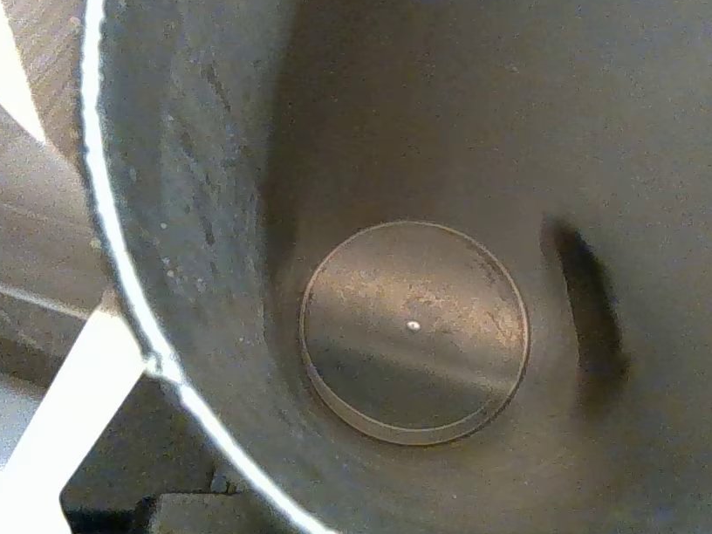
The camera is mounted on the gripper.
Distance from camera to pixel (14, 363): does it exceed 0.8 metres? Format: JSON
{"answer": false}
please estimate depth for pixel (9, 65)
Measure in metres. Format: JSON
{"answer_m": 0.194}
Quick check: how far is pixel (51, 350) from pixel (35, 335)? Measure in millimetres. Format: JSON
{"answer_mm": 24}
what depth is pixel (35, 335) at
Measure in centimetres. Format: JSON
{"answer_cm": 57.4}
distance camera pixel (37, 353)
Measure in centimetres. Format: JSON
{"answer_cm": 56.7}
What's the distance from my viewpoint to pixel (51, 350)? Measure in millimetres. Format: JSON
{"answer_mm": 567}
